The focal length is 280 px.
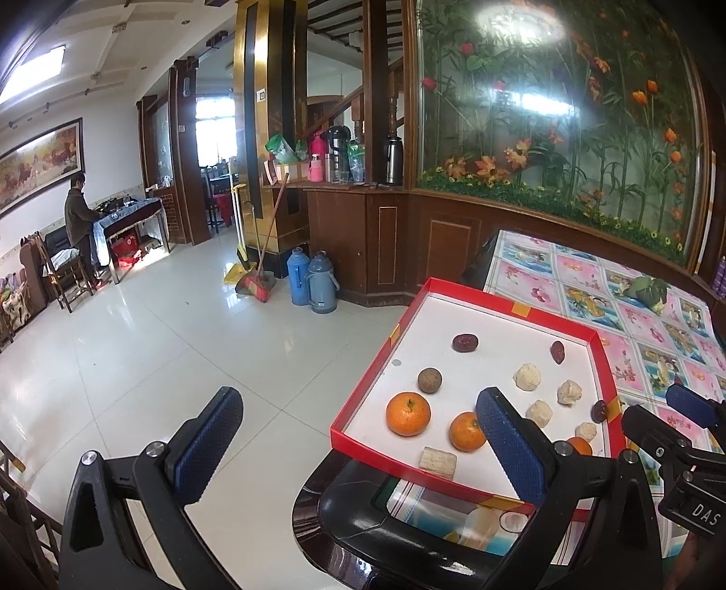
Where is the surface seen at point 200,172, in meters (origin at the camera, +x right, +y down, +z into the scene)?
(-2.014, -1.701, 2.827)

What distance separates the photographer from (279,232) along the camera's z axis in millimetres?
2003

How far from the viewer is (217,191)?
337.8 centimetres

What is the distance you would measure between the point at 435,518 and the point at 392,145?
66.44 inches

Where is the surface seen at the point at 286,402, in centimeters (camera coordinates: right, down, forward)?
(-32.8, 42.6, 117.2)

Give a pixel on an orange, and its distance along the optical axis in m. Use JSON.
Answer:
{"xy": [407, 414], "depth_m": 0.196}

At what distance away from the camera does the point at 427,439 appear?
8.05 inches

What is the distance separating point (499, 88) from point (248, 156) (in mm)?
1756

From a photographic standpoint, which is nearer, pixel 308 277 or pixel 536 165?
pixel 536 165

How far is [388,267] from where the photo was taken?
1684 mm

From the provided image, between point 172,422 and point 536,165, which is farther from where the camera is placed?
point 536,165

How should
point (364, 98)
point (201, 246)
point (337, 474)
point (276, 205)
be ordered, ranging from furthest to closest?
point (201, 246), point (276, 205), point (364, 98), point (337, 474)

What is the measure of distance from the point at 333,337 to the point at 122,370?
138.7 centimetres

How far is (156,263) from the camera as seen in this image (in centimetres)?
266.8

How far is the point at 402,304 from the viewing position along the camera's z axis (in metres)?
1.808

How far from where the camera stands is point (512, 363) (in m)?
0.276

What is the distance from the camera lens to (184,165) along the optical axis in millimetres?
2579

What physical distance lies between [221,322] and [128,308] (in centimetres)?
114.7
